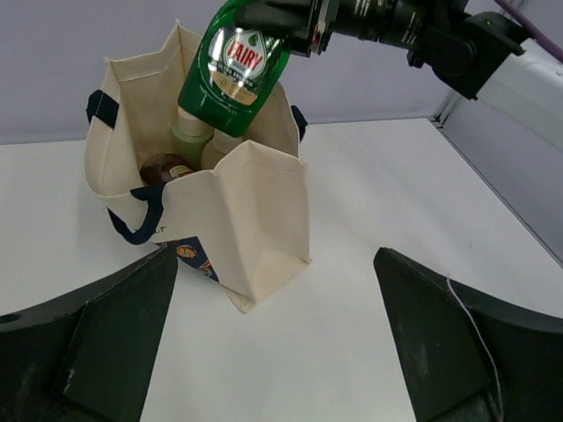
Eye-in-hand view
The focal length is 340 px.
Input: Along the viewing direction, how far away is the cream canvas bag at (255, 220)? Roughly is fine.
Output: 0.45 m.
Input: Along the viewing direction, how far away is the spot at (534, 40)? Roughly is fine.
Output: 0.32 m.
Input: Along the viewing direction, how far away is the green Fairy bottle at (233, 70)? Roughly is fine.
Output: 0.37 m.
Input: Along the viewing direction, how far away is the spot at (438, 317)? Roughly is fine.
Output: 0.10 m.
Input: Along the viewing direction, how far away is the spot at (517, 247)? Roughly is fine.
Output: 0.70 m.
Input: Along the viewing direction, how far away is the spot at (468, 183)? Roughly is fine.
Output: 0.81 m.
